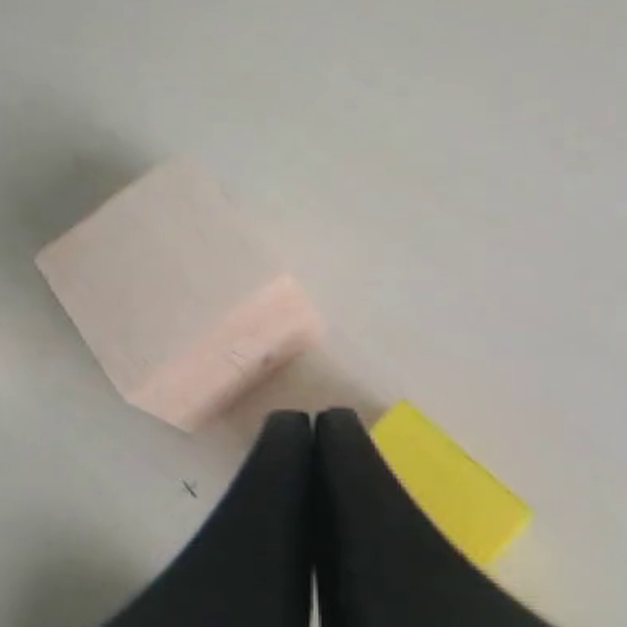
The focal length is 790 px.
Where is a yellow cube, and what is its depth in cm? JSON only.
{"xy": [469, 504], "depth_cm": 27.4}
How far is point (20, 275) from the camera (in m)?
0.43
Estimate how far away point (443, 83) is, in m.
0.42
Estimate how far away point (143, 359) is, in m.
0.30
